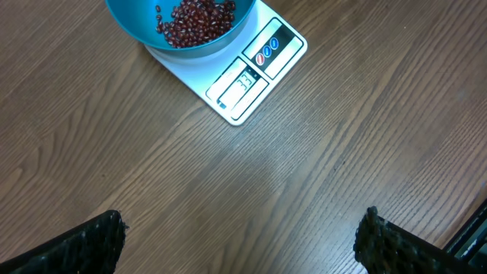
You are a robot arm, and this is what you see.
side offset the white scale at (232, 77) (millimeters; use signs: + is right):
-16
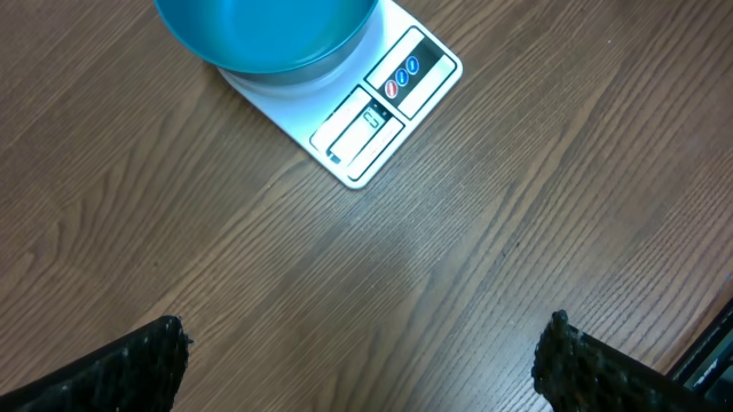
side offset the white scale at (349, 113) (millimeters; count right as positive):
-15
